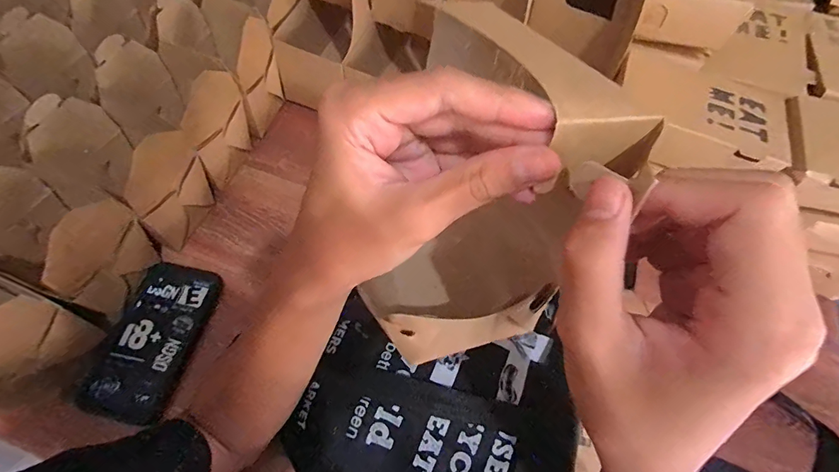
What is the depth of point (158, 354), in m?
0.394
